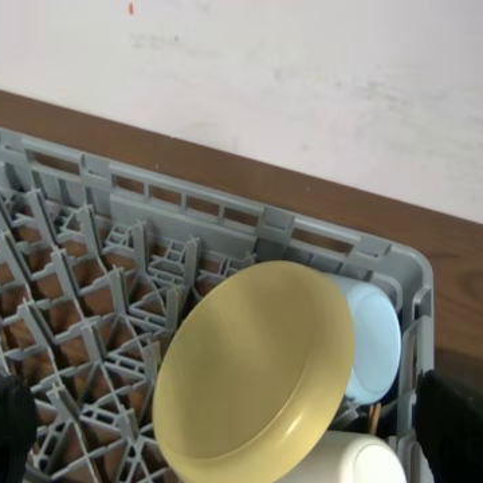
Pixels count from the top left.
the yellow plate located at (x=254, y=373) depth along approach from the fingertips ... 0.16 m
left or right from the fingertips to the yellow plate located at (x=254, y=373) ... Right
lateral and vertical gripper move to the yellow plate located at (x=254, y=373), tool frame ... Right by 0.02 m, down by 0.14 m
